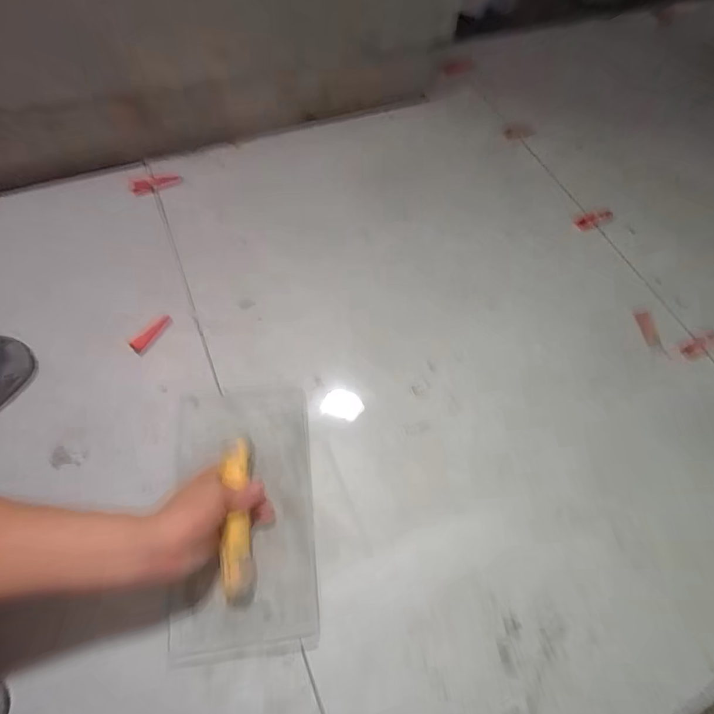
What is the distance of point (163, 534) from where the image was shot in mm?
331

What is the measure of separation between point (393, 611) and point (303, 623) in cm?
12.0

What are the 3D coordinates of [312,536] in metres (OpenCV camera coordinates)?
(-0.054, 0.219, 0.455)

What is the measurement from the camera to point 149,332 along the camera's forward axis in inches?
21.95

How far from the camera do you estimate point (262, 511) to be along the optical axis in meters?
0.437

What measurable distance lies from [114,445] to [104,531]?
0.207m

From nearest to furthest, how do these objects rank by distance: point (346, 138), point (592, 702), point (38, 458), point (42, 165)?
point (592, 702) → point (38, 458) → point (42, 165) → point (346, 138)

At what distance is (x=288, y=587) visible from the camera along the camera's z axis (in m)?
0.434

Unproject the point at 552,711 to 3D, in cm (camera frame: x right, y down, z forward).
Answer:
(21.5, 39.0, 40.9)

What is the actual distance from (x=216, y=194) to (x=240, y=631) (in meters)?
0.685

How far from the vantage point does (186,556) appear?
332 mm

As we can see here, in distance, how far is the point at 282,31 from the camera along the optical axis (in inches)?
23.05

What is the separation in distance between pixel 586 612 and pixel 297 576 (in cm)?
34.7

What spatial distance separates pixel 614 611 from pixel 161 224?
867 millimetres

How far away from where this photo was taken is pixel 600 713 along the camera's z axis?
15.98 inches

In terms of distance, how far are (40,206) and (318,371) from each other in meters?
0.573

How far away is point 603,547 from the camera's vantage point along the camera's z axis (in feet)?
1.538

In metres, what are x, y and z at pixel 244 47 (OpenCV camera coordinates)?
(-0.174, -0.479, 0.577)

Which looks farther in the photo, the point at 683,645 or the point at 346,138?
the point at 346,138

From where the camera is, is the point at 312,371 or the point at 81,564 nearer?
the point at 81,564

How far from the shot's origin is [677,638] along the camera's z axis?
427 millimetres

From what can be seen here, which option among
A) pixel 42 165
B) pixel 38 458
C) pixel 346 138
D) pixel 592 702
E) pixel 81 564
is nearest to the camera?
pixel 81 564

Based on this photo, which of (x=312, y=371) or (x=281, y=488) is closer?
(x=281, y=488)
